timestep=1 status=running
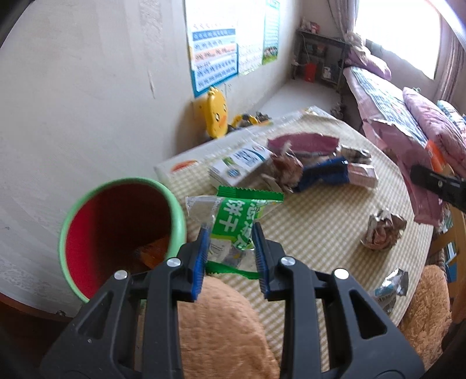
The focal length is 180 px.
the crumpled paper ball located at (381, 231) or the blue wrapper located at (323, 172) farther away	The blue wrapper.
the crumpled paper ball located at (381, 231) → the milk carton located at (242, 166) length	25.1 cm.
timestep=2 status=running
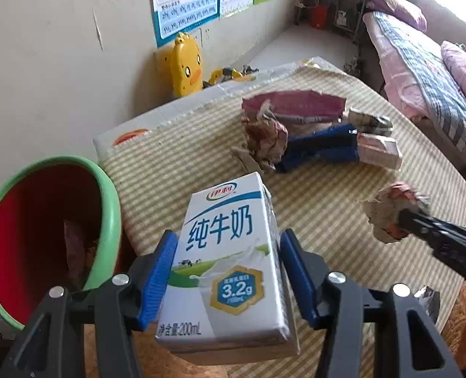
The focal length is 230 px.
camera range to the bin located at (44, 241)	29.4 cm.
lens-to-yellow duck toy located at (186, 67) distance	63.5 cm.
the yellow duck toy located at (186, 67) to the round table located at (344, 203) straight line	61.3 cm.
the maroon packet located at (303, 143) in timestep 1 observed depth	32.8 cm.
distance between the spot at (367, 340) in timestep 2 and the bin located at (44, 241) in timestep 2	48.8 cm.
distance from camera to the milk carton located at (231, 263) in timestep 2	9.6 cm.
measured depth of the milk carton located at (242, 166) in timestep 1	28.8 cm.
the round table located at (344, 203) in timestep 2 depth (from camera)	26.3 cm.
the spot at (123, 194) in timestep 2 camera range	25.4 cm.
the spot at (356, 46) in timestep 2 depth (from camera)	170.8 cm.
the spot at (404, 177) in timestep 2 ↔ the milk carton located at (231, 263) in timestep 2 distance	33.5 cm.
